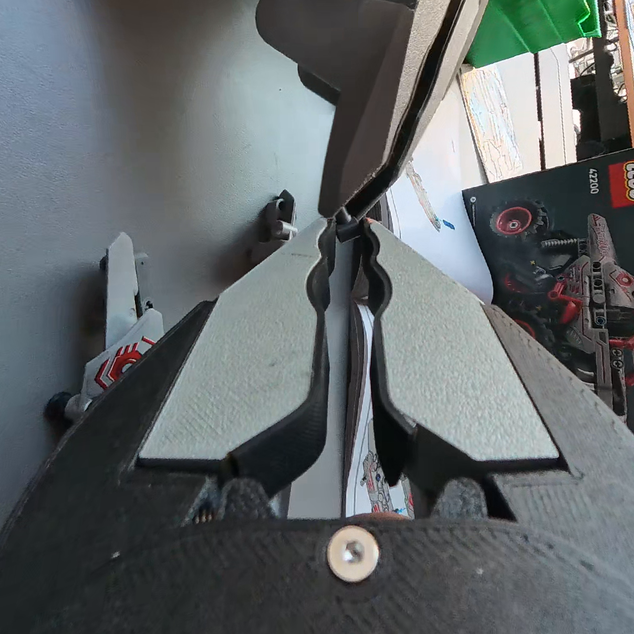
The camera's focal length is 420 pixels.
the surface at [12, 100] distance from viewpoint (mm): 130
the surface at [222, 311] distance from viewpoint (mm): 96
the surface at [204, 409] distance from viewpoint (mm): 76
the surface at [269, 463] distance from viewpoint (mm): 72
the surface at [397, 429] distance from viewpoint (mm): 72
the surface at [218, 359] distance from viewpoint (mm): 84
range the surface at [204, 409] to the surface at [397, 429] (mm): 33
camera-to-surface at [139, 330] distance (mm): 135
